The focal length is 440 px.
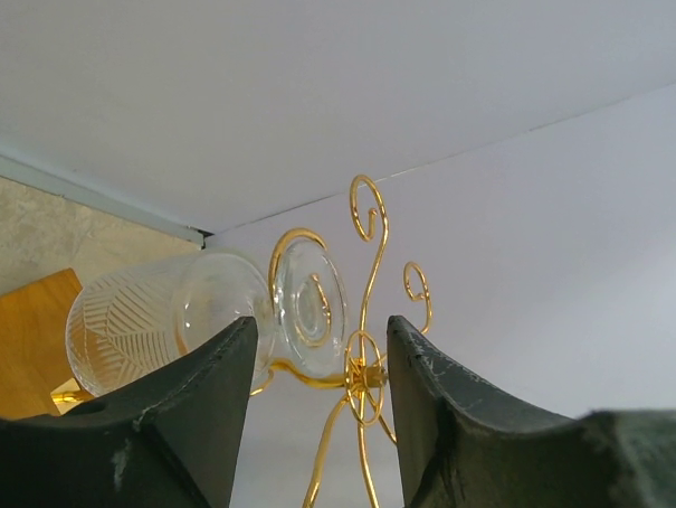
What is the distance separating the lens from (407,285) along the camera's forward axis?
0.589m

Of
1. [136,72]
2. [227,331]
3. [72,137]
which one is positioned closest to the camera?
[227,331]

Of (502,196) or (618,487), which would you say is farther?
(502,196)

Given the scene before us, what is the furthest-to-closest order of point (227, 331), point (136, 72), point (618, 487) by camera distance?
point (136, 72), point (227, 331), point (618, 487)

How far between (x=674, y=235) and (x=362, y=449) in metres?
0.464

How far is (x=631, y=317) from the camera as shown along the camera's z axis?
19.91 inches

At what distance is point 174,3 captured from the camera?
0.319 meters

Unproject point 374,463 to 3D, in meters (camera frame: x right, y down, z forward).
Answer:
(0.048, 0.272, 0.562)

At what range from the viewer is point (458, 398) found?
0.078 metres

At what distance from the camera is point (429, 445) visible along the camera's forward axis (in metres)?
0.079

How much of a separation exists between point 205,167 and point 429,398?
512mm

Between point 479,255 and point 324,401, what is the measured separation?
11.45 inches

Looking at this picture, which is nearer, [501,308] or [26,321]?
[26,321]

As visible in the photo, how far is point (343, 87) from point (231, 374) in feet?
1.275

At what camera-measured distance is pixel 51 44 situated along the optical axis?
0.332 metres

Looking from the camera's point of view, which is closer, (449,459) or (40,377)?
(449,459)

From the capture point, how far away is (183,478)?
0.255 feet

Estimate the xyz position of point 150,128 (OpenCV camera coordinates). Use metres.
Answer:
(-0.193, -0.129, 0.446)

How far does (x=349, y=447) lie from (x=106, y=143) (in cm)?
46.9

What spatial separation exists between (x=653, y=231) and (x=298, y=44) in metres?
0.468

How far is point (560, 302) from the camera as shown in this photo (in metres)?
0.532

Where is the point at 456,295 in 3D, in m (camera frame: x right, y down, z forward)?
(0.158, 0.056, 0.576)

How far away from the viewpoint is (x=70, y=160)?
18.60 inches
